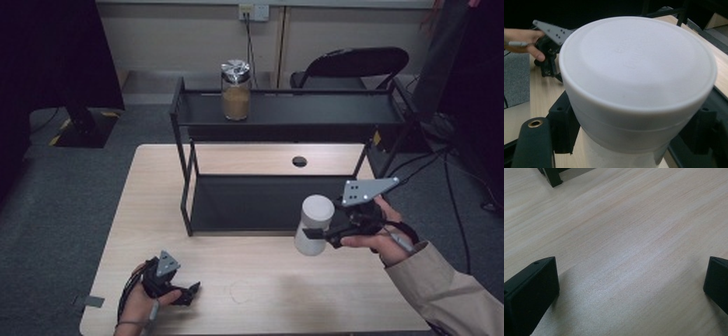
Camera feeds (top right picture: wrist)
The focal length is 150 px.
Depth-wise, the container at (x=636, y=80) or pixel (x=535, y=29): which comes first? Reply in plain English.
Between the container at (x=636, y=80) and pixel (x=535, y=29), the one that comes first in depth is the container at (x=636, y=80).
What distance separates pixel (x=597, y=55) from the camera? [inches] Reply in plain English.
Pixel (x=597, y=55) is at a depth of 2.4 in.
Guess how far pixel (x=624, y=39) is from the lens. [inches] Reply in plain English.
The distance from the camera to pixel (x=624, y=39) is 2.7 in.
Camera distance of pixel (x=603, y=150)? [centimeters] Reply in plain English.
The depth of pixel (x=603, y=150) is 7.1 cm.
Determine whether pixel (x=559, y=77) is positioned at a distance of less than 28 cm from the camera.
No
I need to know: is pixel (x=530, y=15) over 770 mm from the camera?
No
